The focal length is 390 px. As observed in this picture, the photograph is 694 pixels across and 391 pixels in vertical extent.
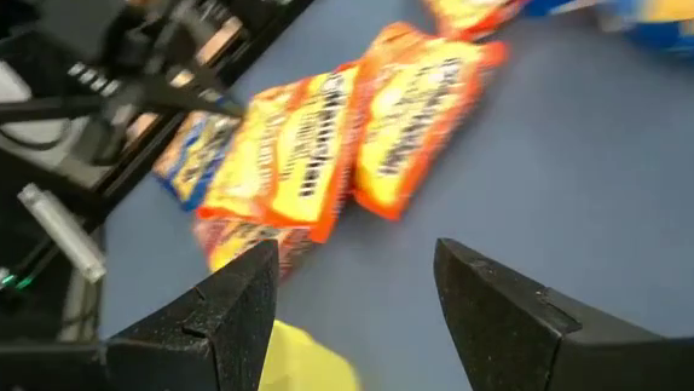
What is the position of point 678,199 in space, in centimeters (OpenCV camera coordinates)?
(15.0, 0.2, 18.4)

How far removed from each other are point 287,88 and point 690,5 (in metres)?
0.23

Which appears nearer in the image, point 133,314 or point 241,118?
point 241,118

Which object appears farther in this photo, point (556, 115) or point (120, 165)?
point (120, 165)

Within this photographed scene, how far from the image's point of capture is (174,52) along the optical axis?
28.0 centimetres

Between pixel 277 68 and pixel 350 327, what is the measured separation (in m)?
0.32

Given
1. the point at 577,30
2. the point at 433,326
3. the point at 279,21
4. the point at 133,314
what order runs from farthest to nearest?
the point at 279,21 > the point at 133,314 > the point at 577,30 > the point at 433,326

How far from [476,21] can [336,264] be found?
19.5 centimetres

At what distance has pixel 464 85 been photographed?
24.5 cm

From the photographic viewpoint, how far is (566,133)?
0.23 meters

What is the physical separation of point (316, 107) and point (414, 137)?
0.07 m

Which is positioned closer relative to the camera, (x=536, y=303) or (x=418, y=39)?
(x=536, y=303)

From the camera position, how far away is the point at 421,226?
253 mm

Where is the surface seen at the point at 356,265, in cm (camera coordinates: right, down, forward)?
(0.6, 4.7, 26.8)

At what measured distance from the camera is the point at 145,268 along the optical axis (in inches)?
16.98

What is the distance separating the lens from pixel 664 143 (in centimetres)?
19.7

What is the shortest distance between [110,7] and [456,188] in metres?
0.24

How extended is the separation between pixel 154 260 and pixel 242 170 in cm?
20.8

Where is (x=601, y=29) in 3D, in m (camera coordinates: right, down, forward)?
(0.154, -0.100, 0.244)

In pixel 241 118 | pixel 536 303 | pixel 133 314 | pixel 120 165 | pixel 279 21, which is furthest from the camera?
pixel 120 165

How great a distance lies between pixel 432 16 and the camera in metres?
0.34

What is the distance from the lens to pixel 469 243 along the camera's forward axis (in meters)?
0.23

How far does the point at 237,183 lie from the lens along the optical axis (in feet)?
0.96
